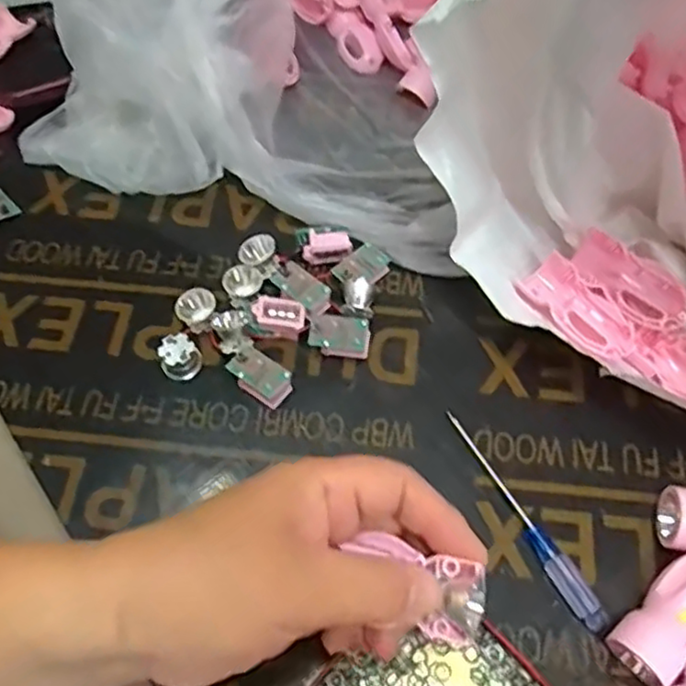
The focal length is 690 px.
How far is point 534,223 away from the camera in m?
0.38

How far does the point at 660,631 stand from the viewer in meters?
0.31

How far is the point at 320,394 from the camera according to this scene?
0.39m

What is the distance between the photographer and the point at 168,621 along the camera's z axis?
0.23m

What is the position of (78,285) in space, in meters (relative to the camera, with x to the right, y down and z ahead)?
(-0.165, -0.036, 0.426)

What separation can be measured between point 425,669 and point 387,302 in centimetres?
20.4

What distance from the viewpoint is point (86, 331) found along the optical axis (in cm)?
41.1

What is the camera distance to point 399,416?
384 millimetres

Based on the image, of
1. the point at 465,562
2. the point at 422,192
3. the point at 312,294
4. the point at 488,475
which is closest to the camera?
the point at 465,562

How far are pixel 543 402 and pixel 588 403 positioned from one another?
2.5cm

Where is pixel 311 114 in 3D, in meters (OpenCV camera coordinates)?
(-0.022, -0.164, 0.492)

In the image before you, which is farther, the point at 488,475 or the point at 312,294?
the point at 312,294

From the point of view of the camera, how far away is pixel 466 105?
0.33 m

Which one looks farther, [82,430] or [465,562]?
[82,430]

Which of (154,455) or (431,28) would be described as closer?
(431,28)

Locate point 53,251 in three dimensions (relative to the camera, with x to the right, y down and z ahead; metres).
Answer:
(-0.186, -0.059, 0.439)

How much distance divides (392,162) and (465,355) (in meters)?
0.15

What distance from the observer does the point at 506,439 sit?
0.38 meters

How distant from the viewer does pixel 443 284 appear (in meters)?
0.43

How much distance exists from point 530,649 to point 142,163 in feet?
1.15

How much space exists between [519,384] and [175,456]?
0.645 feet

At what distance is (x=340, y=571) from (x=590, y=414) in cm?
20.0

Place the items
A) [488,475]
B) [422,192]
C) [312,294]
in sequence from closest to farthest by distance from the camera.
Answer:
[488,475], [312,294], [422,192]
